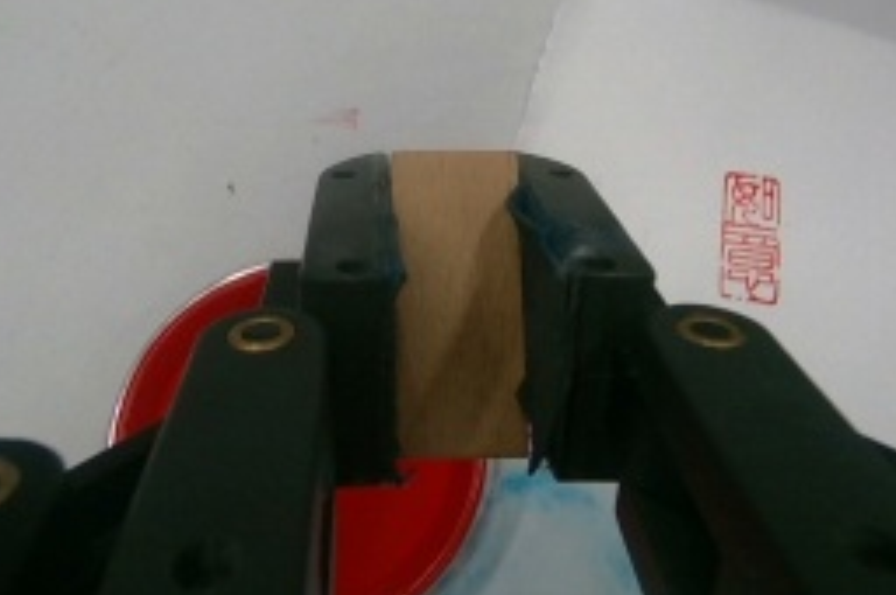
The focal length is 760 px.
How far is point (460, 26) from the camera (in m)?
0.202
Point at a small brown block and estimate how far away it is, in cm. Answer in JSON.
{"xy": [460, 313], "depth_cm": 9.9}
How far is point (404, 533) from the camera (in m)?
0.146
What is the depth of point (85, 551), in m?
0.066
